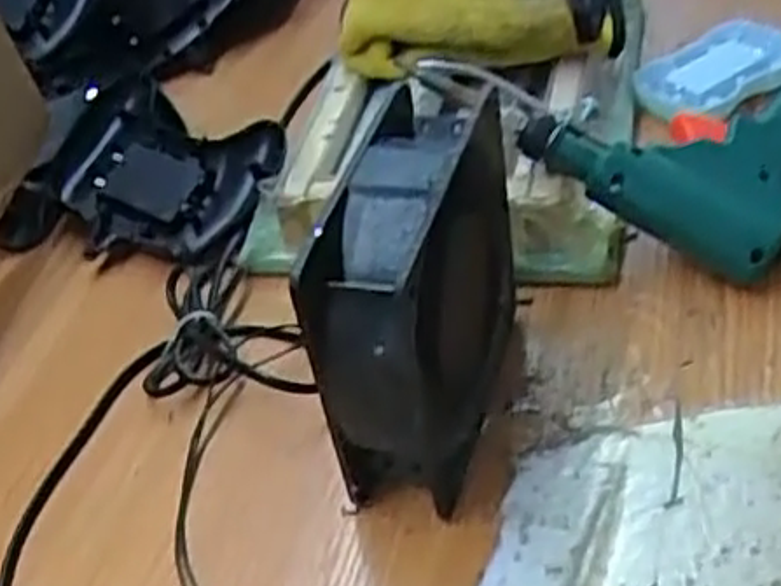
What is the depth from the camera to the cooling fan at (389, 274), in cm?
40.5
